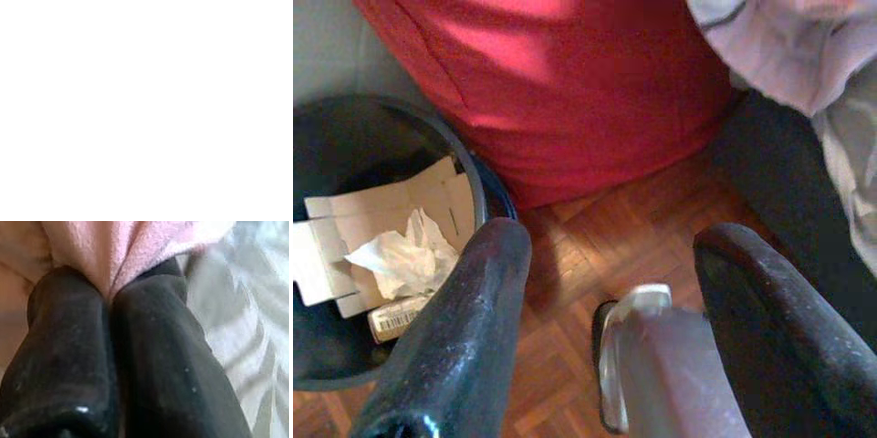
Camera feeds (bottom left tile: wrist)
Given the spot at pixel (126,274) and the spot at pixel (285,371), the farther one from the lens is the spot at pixel (285,371).
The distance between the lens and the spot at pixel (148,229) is 3.0 inches.
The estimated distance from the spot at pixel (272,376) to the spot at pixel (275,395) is 0.4 inches.
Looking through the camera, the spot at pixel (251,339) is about 9.2 inches away.
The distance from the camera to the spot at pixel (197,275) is 9.1 inches.
